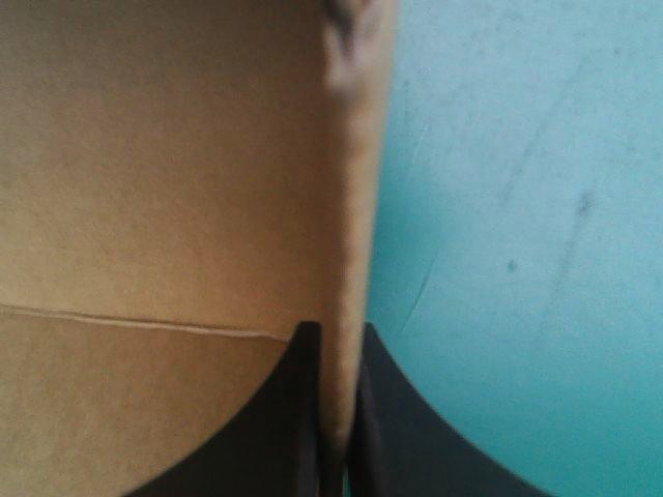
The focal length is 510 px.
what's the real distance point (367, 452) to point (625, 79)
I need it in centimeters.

Close to 19.0cm.

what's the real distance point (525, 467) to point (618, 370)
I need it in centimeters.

Close to 6.0cm.

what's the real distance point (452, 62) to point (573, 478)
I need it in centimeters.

Close to 19.0cm.

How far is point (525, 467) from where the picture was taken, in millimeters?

Roughly 232mm from the viewpoint.

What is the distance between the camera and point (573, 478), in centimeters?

Approximately 23.1cm.

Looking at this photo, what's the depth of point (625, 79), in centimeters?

20.2cm from the camera.

